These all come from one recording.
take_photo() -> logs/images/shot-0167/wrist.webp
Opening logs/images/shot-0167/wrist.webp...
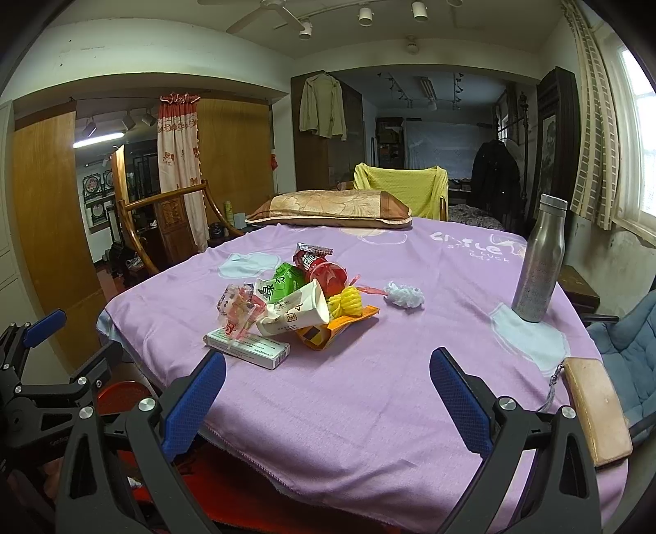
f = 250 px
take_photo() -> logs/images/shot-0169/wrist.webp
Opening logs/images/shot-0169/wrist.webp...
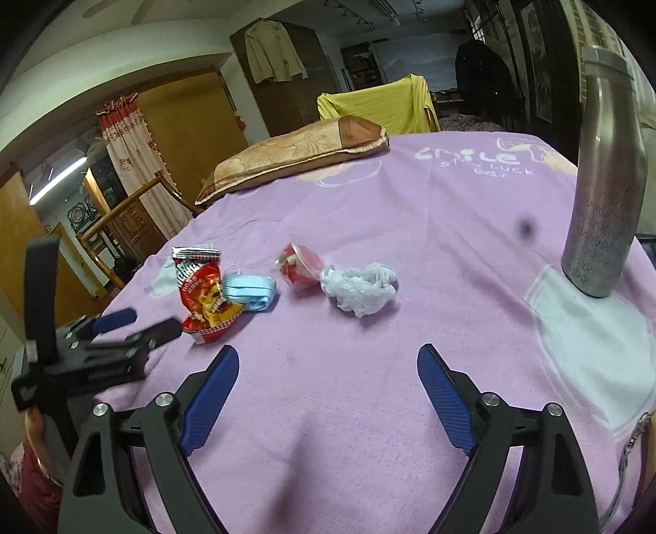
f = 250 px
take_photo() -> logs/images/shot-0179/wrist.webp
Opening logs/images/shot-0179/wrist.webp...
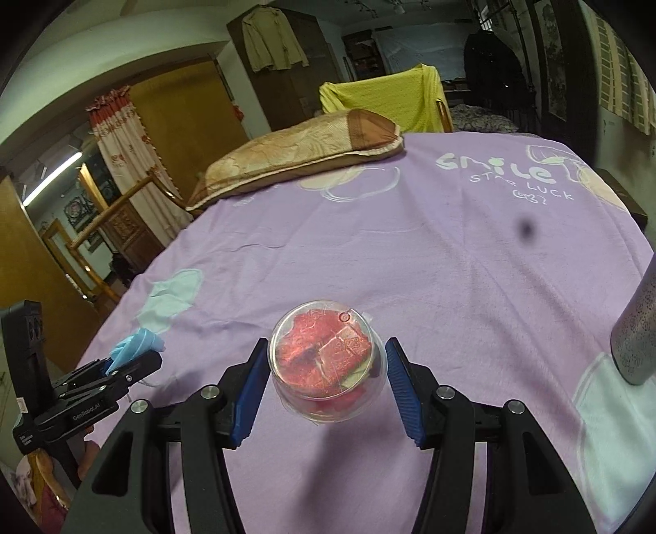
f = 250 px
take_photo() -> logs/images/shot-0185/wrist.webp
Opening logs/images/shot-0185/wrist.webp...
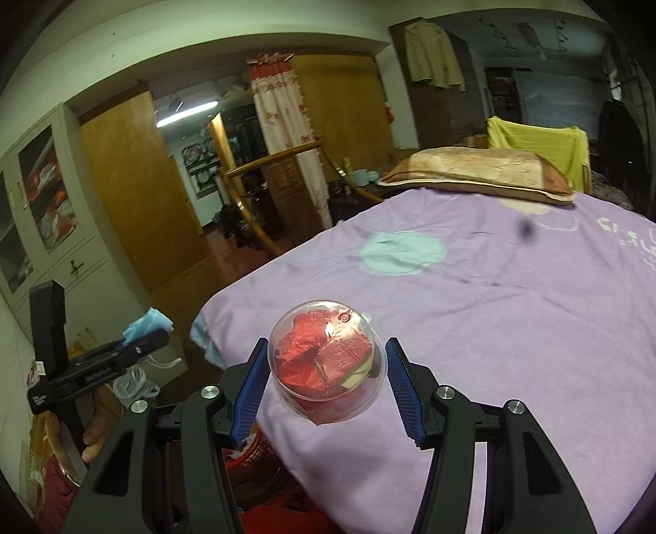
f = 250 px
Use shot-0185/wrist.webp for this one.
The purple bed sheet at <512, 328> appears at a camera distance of twenty-four centimetres.
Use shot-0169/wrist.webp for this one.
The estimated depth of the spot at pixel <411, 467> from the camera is eleven centimetres.
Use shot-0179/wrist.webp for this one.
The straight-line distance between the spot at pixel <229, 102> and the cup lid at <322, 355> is two hundred eighty-one centimetres.
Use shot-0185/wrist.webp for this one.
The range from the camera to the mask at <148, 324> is twenty centimetres.
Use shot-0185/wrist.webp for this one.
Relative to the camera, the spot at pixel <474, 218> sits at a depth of forty-seven centimetres.
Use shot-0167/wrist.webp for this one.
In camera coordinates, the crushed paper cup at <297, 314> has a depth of twenty-eight centimetres.
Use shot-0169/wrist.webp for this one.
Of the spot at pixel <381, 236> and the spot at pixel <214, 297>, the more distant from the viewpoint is the spot at pixel <381, 236>.
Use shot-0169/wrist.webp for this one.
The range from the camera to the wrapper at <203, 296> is twenty-three centimetres.
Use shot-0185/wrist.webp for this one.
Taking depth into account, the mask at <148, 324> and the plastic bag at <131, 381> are one hundred forty-one centimetres apart.
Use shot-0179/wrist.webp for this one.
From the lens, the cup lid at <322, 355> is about ten centimetres away.
